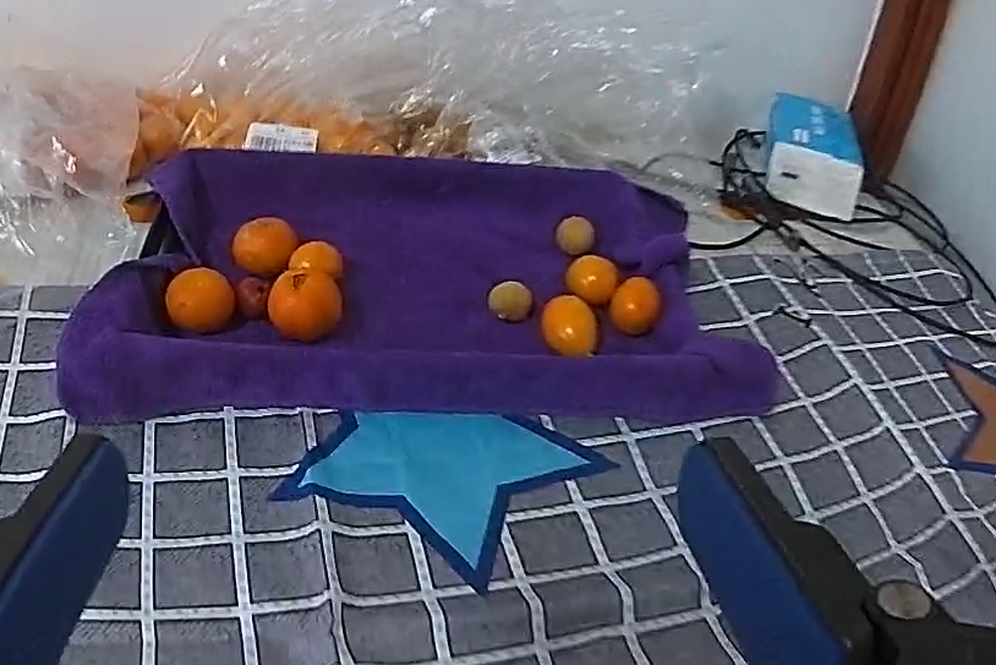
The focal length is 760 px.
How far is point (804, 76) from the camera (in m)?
0.721
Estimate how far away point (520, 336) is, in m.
0.448
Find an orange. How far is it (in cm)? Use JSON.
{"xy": [304, 303], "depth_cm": 41.4}
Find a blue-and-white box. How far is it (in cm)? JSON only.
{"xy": [814, 158], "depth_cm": 59.0}
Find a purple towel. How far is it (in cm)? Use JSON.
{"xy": [426, 235], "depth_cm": 52.6}
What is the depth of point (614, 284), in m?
0.465
